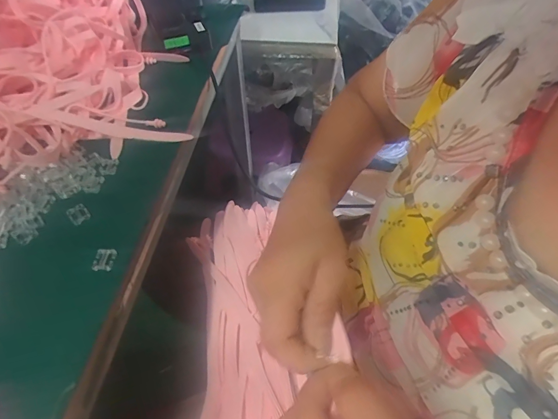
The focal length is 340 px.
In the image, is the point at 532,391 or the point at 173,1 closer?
the point at 532,391

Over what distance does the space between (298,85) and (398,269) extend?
23.35 inches

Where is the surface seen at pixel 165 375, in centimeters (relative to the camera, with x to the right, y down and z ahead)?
(-17.5, 25.5, 52.6)

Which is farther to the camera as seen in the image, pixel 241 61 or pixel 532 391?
pixel 241 61

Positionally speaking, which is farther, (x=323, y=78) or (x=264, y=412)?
(x=323, y=78)

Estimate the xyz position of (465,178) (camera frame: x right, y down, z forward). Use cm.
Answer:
(11.1, -1.9, 20.3)

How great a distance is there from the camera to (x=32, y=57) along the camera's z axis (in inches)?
15.88

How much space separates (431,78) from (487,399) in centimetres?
21.5

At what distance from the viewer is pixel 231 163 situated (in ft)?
3.397

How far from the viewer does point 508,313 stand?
0.171 meters

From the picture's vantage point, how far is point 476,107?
20.0cm

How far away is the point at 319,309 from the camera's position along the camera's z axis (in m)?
0.214

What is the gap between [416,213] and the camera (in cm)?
23.8

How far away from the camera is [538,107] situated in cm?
16.7

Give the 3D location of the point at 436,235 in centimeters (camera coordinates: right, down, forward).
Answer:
(9.6, 1.6, 20.9)

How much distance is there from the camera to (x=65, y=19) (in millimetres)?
423

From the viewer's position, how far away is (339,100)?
344 mm

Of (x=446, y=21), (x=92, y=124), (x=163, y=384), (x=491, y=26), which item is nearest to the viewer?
(x=491, y=26)

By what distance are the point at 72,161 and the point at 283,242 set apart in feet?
0.874

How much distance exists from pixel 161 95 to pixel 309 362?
41.6 cm

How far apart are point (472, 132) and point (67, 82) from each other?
0.406 metres

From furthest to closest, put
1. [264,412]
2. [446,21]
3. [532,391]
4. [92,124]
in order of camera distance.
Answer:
[92,124], [264,412], [446,21], [532,391]

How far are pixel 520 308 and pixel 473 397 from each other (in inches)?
2.47
